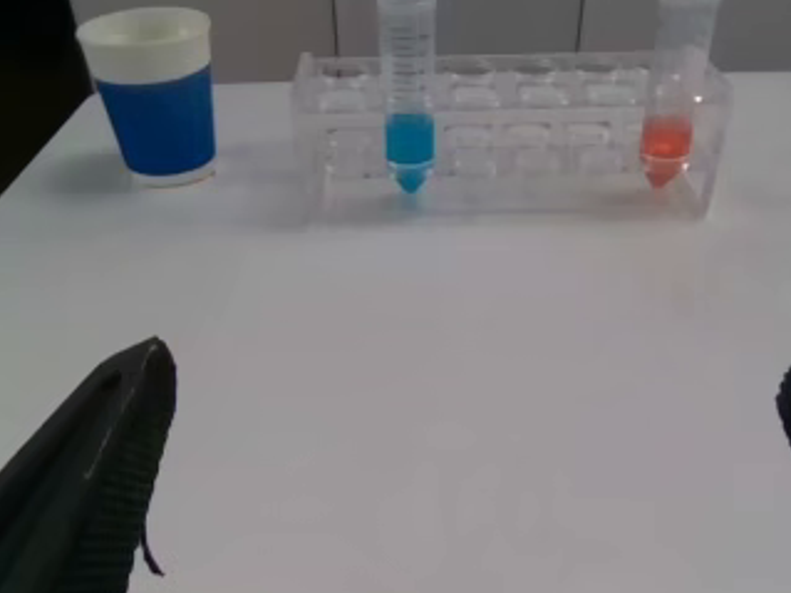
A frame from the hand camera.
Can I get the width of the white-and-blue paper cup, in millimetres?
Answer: 64
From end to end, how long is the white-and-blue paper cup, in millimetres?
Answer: 107
